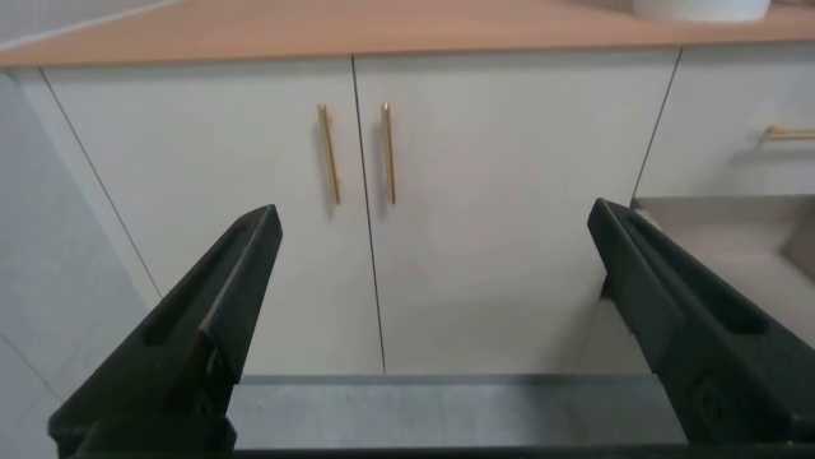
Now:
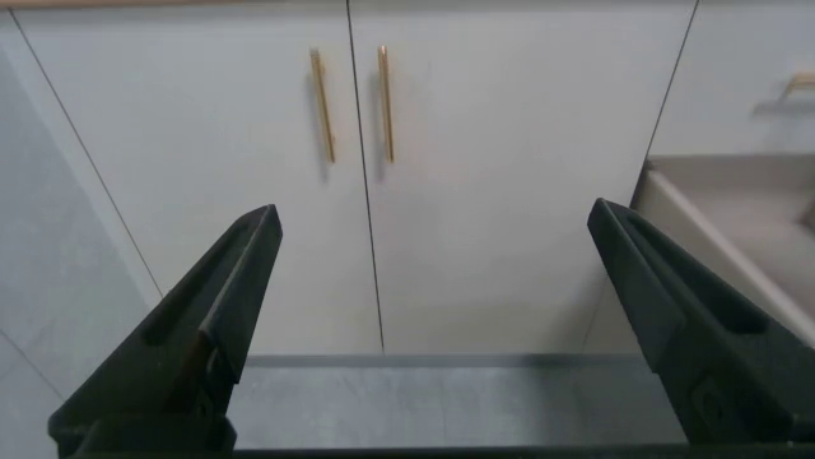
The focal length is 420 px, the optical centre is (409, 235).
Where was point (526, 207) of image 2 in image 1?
[520, 240]
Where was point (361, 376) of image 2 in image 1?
[363, 393]
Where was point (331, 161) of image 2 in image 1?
[337, 203]
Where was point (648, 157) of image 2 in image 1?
[635, 196]
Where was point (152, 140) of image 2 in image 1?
[167, 181]
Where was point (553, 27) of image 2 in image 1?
[544, 82]
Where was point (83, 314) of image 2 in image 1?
[102, 341]
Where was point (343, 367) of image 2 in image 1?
[346, 384]
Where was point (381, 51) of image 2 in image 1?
[384, 107]
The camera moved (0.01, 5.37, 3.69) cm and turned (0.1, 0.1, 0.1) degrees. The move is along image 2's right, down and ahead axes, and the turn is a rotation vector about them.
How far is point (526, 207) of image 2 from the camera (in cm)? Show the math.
Same point in image 1: (520, 240)
Lens distortion: small
Without the rotation = (520, 240) rotated by (-0.1, -0.1, -0.1) degrees = (519, 241)
Parallax in y = 241 - 207 = 34 px
Pixels from centre = 241 - 235 = 6 px
Depth = (focal length * move down - pixels from centre * move ahead) / parallax = (420 * 5.37 - 6 * 3.69) / 34 = (2255.4 - 22.14) / 34 = 2233.26 / 34 = 65.7 cm
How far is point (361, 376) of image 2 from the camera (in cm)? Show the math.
Same point in image 1: (363, 393)
Lens distortion: small
Without the rotation = (363, 393) rotated by (-0.1, -0.1, -0.1) degrees = (363, 394)
Parallax in y = 394 - 376 = 18 px
Pixels from centre = 394 - 235 = 159 px
Depth = (focal length * move down - pixels from centre * move ahead) / parallax = (420 * 5.37 - 159 * 3.69) / 18 = (2255.4 - 586.71) / 18 = 1668.69 / 18 = 92.7 cm
